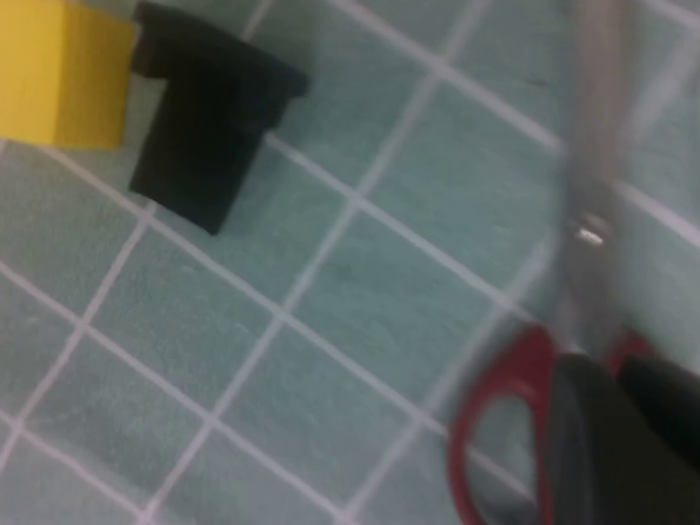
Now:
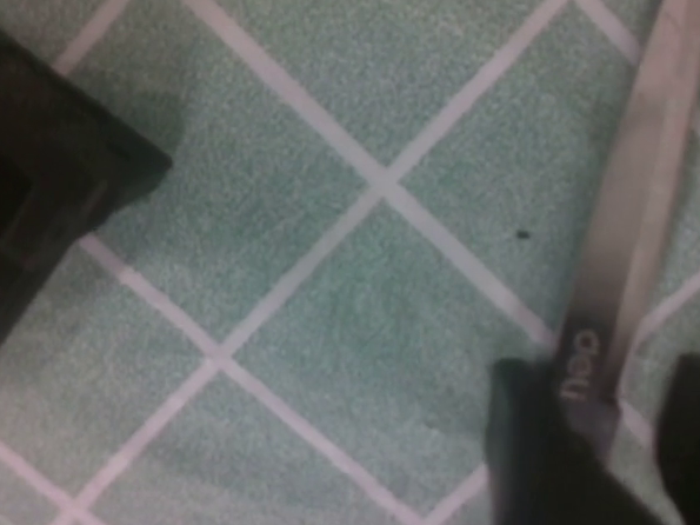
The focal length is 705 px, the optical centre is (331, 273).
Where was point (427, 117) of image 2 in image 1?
[461, 21]
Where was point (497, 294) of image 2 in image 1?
[526, 126]
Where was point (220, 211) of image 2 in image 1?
[344, 105]
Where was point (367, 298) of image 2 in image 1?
[442, 144]
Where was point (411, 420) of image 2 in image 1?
[483, 222]
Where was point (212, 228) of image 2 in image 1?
[340, 117]
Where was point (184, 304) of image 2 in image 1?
[330, 168]
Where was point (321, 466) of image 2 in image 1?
[430, 262]
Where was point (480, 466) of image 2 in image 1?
[535, 247]
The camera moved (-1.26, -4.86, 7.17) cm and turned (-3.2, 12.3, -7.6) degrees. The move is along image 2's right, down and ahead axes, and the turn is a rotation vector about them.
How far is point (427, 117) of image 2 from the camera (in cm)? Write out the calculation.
Match in image 1: (461, 21)
Lens distortion: small
Corrected for the turn = (461, 21) rotated by (3.2, -12.3, 7.6) degrees = (344, -9)
Parallax in y = -9 - 117 = -126 px
Pixels from centre = -9 - 273 = -282 px
Depth = (focal length · move down - pixels from centre · move ahead) / parallax = (705 · (-4.86) - (-282) · 7.17) / (-126) = (-3426.3 - (-2021.94)) / (-126) = -1404.36 / (-126) = 11.1 cm
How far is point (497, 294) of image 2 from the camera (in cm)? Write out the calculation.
Match in image 1: (526, 126)
Lens distortion: small
Corrected for the turn = (526, 126) rotated by (3.2, -12.3, 7.6) degrees = (391, 107)
Parallax in y = 107 - 294 = -187 px
Pixels from centre = 107 - 273 = -166 px
Depth = (focal length · move down - pixels from centre · move ahead) / parallax = (705 · (-4.86) - (-166) · 7.17) / (-187) = (-3426.3 - (-1190.22)) / (-187) = -2236.08 / (-187) = 12.0 cm
